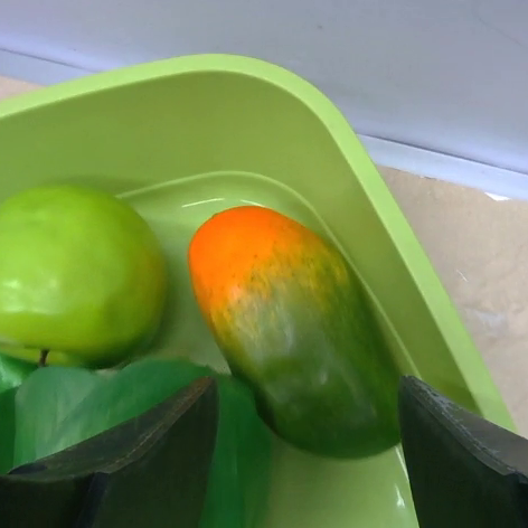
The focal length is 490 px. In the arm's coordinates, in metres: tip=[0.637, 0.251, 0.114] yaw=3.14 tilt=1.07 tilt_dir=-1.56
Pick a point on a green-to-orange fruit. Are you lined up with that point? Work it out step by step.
Green-to-orange fruit: pixel (286, 312)
Where the gripper would land if lowered straight down: (308, 392)
Error right in the picture ≈ -0.007 m
Error up in the picture ≈ 0.028 m
Picture right, in the arm's axes = (cos(yaw), sin(yaw)) = (cos(3.14), sin(3.14)) = (-1.000, 0.002)
Picture up, in the arm's axes = (-sin(yaw), cos(yaw)) = (-0.002, -1.000)
Move = error right × picture right + error up × picture up = -0.007 × (-1.000, 0.002) + 0.028 × (-0.002, -1.000) = (0.007, -0.028) m
New position = tip + move = (0.637, 0.251) + (0.007, -0.028) = (0.644, 0.223) m
Length of the move = √(0.007² + (-0.028)²) = 0.029 m
Lined up (within 0.02 m)? 0.029 ≥ 0.02, so no
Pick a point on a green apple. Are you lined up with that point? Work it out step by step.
Green apple: pixel (59, 292)
Where the gripper would land if lowered straight down: (308, 392)
Error right in the picture ≈ -0.088 m
Error up in the picture ≈ 0.034 m
Picture right, in the arm's axes = (cos(yaw), sin(yaw)) = (cos(3.14), sin(3.14)) = (-1.000, 0.002)
Picture up, in the arm's axes = (-sin(yaw), cos(yaw)) = (-0.002, -1.000)
Move = error right × picture right + error up × picture up = -0.088 × (-1.000, 0.002) + 0.034 × (-0.002, -1.000) = (0.088, -0.034) m
New position = tip + move = (0.637, 0.251) + (0.088, -0.034) = (0.725, 0.217) m
Length of the move = √(0.088² + (-0.034)²) = 0.094 m
Lined up (within 0.02 m)? 0.094 ≥ 0.02, so no
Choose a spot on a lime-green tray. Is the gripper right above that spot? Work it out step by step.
Lime-green tray: pixel (201, 133)
Where the gripper would land if lowered straight down: (308, 392)
Error right in the picture ≈ -0.048 m
Error up in the picture ≈ 0.115 m
Picture right, in the arm's axes = (cos(yaw), sin(yaw)) = (cos(3.14), sin(3.14)) = (-1.000, 0.002)
Picture up, in the arm's axes = (-sin(yaw), cos(yaw)) = (-0.002, -1.000)
Move = error right × picture right + error up × picture up = -0.048 × (-1.000, 0.002) + 0.115 × (-0.002, -1.000) = (0.048, -0.115) m
New position = tip + move = (0.637, 0.251) + (0.048, -0.115) = (0.685, 0.136) m
Length of the move = √(0.048² + (-0.115)²) = 0.125 m
Lined up (within 0.02 m)? 0.125 ≥ 0.02, so no
